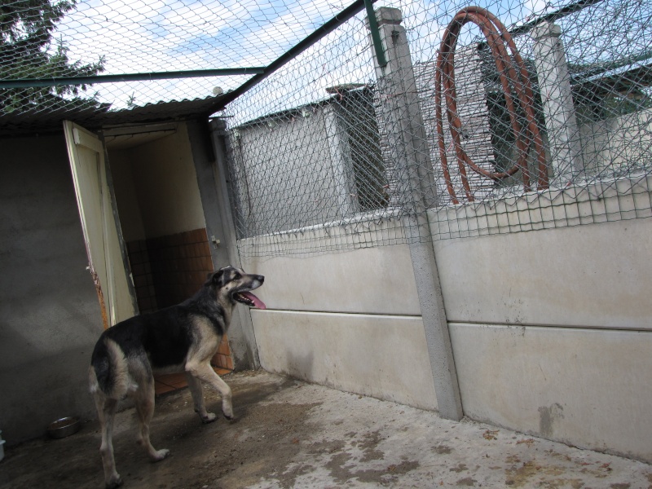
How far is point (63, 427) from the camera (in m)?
5.320
